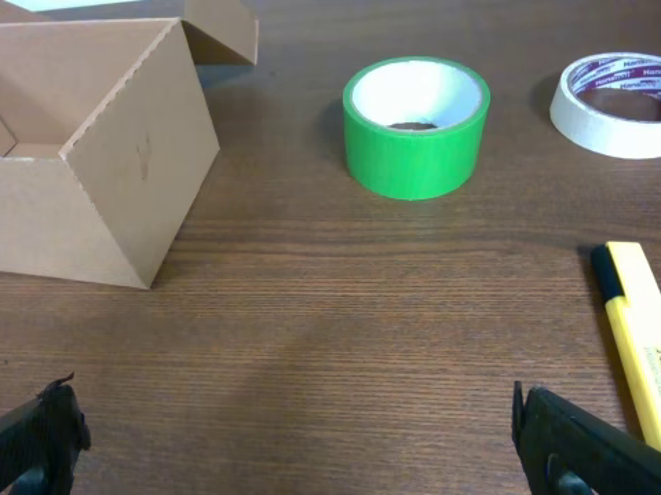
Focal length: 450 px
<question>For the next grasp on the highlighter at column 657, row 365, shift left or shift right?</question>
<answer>right</answer>
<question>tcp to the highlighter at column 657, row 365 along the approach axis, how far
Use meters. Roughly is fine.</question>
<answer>around 0.08 meters</answer>
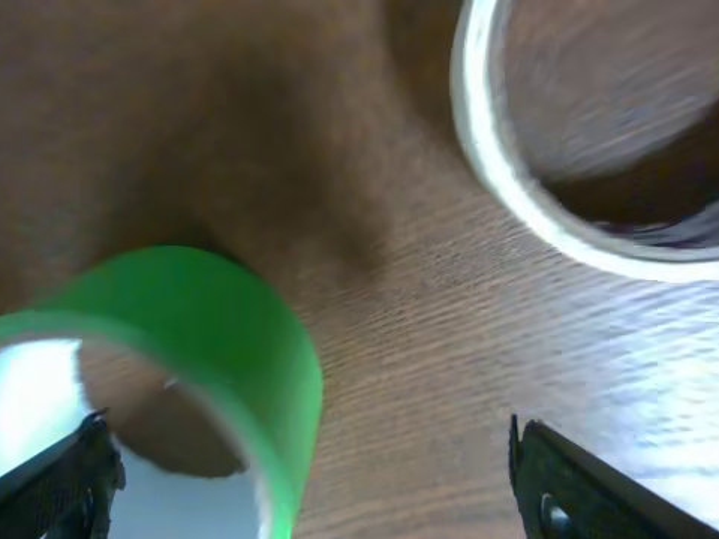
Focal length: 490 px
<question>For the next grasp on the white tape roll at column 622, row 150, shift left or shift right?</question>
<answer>right</answer>
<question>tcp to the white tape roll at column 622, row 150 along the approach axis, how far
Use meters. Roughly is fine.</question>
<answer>around 0.05 meters</answer>
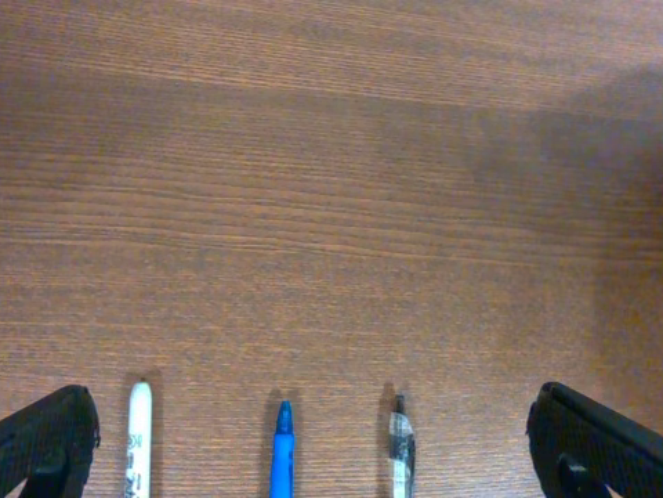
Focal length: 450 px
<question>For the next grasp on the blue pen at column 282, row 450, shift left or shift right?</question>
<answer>left</answer>
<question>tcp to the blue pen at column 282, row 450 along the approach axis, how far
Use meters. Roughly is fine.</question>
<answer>around 0.09 meters</answer>
